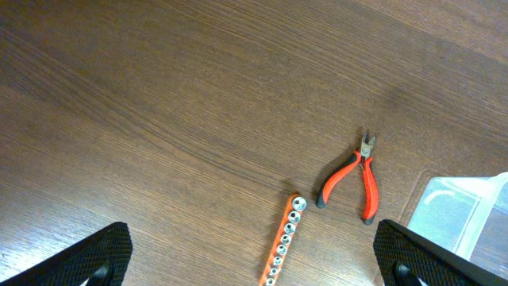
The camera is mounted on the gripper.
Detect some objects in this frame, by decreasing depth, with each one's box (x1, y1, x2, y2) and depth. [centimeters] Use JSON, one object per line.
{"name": "red wire cutter", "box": [316, 132, 379, 225], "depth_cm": 31.7}
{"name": "orange socket holder strip", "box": [259, 193, 302, 286], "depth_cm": 31.0}

